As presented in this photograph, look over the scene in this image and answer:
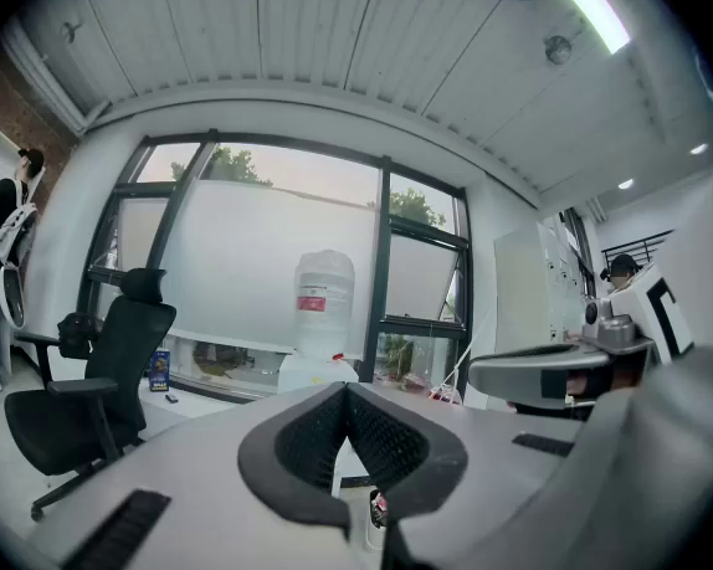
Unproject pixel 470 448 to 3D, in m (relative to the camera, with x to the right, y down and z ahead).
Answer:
(0.036, 0.051, 0.042)

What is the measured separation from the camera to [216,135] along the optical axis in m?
1.23

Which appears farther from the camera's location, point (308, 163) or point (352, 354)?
point (308, 163)

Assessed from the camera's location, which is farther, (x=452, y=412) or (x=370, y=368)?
(x=370, y=368)

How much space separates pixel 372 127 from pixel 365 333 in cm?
168.8

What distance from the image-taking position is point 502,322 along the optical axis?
1.22 meters

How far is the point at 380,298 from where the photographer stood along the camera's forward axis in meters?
1.34

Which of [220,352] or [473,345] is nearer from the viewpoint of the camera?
[220,352]

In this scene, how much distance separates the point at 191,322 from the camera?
3.428 ft

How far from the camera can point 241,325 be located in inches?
44.86

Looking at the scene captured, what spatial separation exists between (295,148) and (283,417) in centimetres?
195.6

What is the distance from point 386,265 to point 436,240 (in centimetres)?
59.7

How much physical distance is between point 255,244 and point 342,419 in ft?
4.62

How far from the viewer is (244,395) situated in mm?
1016

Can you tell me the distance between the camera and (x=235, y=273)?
1.18m

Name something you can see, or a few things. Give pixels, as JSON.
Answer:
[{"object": "window", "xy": [247, 272]}]

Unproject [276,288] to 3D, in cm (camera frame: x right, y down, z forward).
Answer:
(-55.6, 2.4, 123.6)

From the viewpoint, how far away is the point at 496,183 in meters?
1.62
